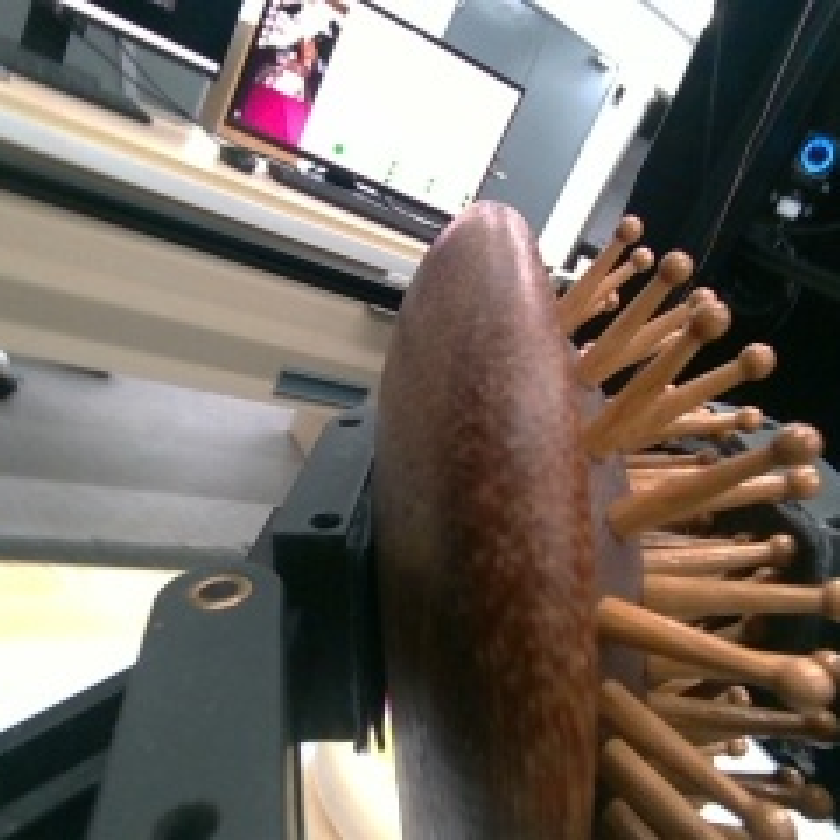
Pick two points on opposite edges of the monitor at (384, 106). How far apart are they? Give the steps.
True span ≈ 60.2 cm
Endpoints: (254, 41), (491, 160)
Apparent span = √((491 - 254)² + (160 - 41)²) = 265 px
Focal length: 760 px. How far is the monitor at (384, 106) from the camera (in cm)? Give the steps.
Depth = focal length · true span / apparent span = 760 · 60.2 / 265 = 172.6 cm
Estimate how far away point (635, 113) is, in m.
4.991
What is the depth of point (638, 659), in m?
0.081
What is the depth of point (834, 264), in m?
1.420
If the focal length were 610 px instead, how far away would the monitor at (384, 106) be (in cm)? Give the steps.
Depth = focal length · true span / apparent span = 610 · 60.2 / 265 = 138.6 cm
